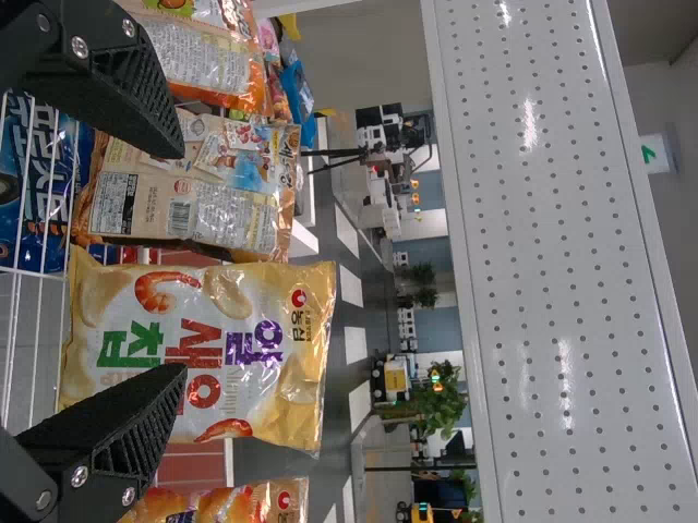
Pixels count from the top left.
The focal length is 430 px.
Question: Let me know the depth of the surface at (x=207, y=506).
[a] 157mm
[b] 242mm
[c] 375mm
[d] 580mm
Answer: c

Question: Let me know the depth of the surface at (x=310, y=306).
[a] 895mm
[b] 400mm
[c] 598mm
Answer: b

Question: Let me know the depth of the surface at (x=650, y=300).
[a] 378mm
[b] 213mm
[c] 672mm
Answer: a

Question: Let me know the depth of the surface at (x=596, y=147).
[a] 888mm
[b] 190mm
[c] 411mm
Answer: c

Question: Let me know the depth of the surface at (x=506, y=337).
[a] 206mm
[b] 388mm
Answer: b

